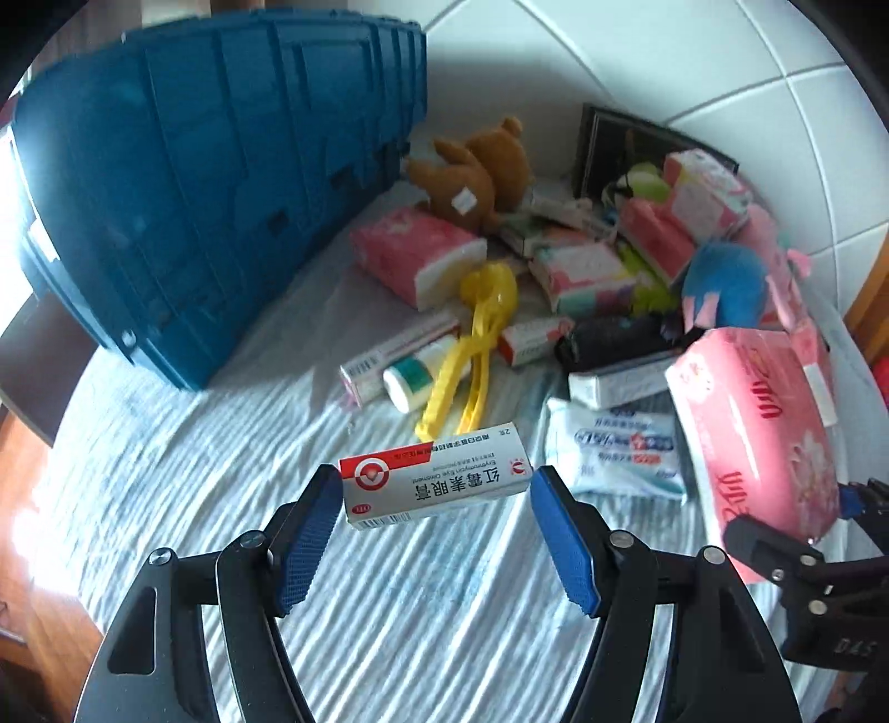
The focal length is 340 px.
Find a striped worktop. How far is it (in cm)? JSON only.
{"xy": [234, 501], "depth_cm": 20.2}
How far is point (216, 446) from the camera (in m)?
0.228
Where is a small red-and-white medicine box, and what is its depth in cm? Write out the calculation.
Location: (434, 483)
Edge pixels: (428, 442), (443, 510)
Apparent size = sqrt((443 - 428)**2 + (510 - 442)**2) = 70 px
True size ~ 2.6 cm
Depth = focal length * true size / apparent size = 340 * 2.6 / 70 = 12.6 cm
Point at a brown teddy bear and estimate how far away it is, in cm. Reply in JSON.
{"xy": [478, 173], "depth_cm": 33.0}
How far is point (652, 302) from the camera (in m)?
0.288
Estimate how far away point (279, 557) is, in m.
0.068
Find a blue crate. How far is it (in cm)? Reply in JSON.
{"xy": [223, 167], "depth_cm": 15.9}
